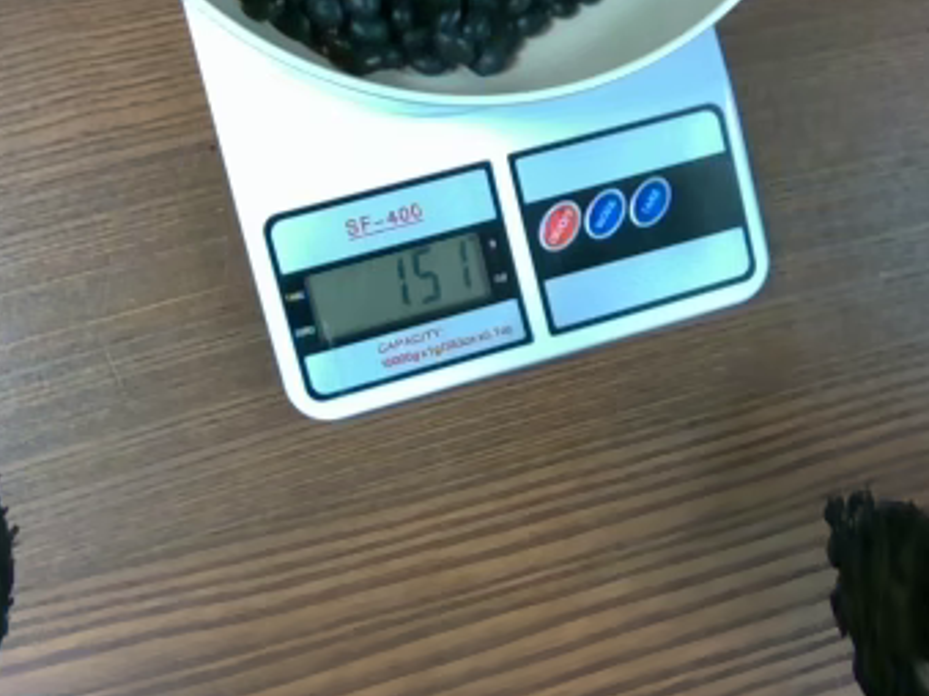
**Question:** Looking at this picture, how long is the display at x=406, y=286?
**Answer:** Best guess, 5.1 cm.

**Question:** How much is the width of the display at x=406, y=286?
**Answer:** About 2.2 cm across.

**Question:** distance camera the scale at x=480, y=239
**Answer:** Around 26.2 cm.

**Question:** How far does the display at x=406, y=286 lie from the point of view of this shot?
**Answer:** Close to 26.0 cm.

